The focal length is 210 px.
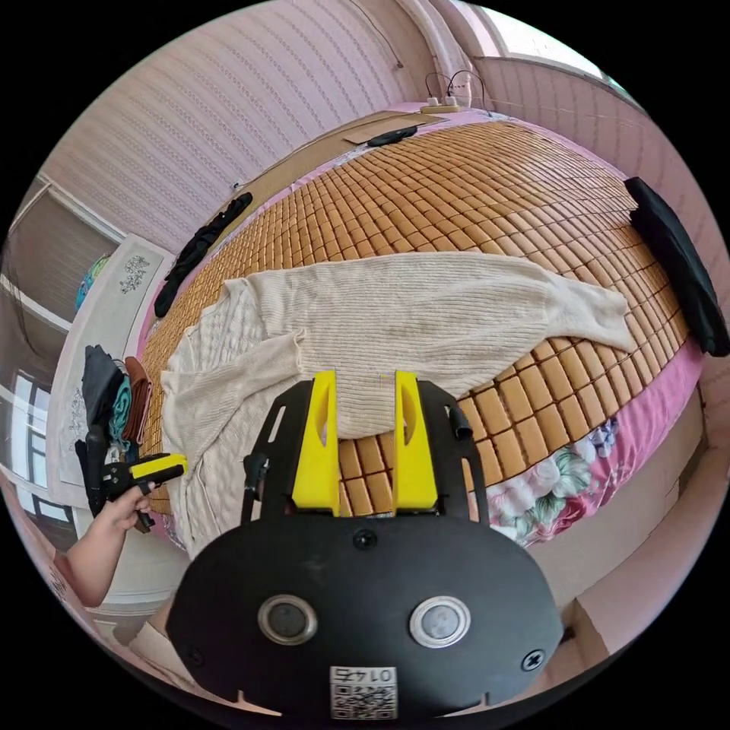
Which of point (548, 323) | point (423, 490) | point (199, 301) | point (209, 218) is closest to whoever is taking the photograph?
point (423, 490)

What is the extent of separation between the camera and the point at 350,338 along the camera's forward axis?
0.237 m

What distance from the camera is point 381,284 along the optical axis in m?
0.243

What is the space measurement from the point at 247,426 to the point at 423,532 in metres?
0.283

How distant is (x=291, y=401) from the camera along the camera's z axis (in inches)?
3.71

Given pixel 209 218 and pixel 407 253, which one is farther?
pixel 209 218

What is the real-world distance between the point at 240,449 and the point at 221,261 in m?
0.634

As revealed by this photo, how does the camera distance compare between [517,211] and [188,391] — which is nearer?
[517,211]

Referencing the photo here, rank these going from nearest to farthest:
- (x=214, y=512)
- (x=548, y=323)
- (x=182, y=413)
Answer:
(x=548, y=323), (x=214, y=512), (x=182, y=413)

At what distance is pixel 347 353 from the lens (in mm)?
233

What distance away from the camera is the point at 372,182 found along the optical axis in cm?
35.3

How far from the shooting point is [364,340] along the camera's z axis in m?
0.229

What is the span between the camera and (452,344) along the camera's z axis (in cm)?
18.5

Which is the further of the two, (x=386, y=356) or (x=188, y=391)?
(x=188, y=391)

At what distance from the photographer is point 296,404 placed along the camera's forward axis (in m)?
0.093

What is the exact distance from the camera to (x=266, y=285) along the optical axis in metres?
0.336

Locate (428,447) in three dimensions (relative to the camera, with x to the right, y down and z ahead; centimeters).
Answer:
(2.2, 2.8, 7.3)

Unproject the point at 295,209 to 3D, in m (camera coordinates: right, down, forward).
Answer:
(-0.189, -0.424, 0.442)

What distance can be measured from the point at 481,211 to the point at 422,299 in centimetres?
19.0

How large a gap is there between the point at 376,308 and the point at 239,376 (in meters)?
0.218

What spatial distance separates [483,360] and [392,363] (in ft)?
0.283

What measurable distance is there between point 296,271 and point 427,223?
0.733 feet

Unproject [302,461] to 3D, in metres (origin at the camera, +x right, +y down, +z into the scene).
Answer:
(-0.023, 0.031, 0.069)
